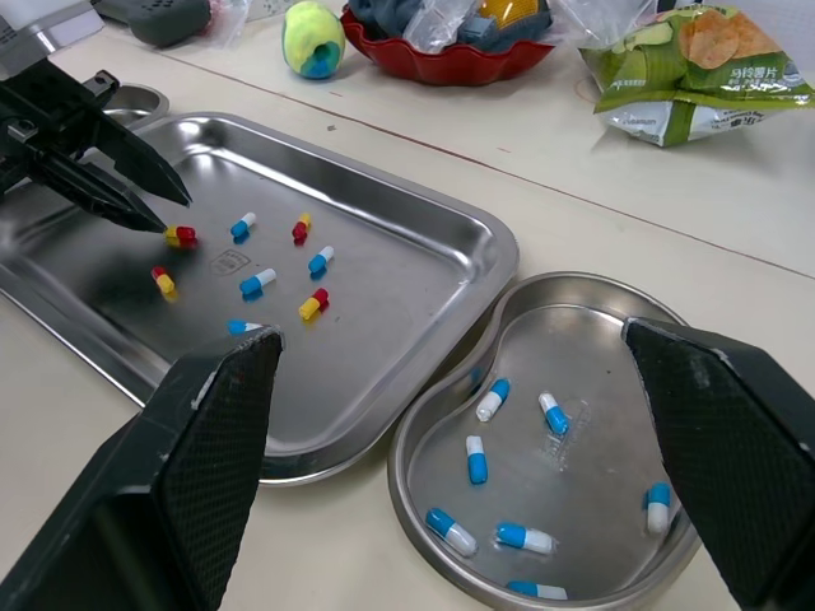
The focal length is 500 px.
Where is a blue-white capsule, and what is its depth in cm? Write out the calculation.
Pixel: (442, 525)
Endpoints: (428, 512), (474, 551)
Apparent span = √((474 − 428)² + (551 − 512)²) = 60 px
Real span ≈ 2.1 cm
Depth = focal length × real span / apparent span = 500 × 2.1 / 60 = 17.5 cm
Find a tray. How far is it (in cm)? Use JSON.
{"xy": [578, 486], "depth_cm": 20.5}
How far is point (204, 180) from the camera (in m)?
0.370
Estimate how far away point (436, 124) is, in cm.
43.8
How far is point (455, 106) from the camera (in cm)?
46.4
